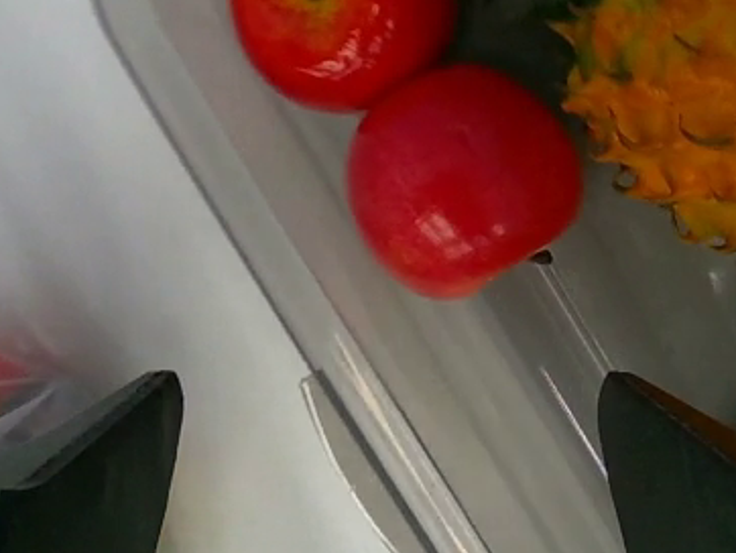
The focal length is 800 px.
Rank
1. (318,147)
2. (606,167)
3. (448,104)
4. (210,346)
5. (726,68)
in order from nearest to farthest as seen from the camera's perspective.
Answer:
(726,68) < (448,104) < (606,167) < (318,147) < (210,346)

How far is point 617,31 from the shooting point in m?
0.213

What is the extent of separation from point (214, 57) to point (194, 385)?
168mm

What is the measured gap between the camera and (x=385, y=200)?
10.19 inches

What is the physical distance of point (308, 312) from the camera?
258 mm

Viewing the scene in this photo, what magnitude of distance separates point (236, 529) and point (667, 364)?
0.218 metres

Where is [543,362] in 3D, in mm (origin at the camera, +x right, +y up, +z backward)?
(73, -36, -326)

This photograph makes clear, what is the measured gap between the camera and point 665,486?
0.113 m

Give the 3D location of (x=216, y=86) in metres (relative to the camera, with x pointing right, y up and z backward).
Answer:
(-0.050, 0.063, -0.265)

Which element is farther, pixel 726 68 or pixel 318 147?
pixel 318 147

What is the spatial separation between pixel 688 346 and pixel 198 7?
0.220 m

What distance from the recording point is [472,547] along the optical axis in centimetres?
25.9

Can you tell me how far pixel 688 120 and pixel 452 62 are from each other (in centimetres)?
11.7

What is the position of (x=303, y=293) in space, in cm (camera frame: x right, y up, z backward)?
(-2.0, -0.6, -25.8)

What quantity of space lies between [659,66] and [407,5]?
8.4 cm

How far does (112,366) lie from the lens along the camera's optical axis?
39.0 cm

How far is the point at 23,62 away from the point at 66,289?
10.7 centimetres

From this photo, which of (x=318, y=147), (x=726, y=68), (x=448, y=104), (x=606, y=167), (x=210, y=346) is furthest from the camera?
(x=210, y=346)

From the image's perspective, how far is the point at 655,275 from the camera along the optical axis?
30.5cm

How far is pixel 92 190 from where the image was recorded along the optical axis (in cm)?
37.3

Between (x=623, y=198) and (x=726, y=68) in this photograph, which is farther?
(x=623, y=198)

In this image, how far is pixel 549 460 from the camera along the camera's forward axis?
0.335m

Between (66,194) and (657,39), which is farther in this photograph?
(66,194)
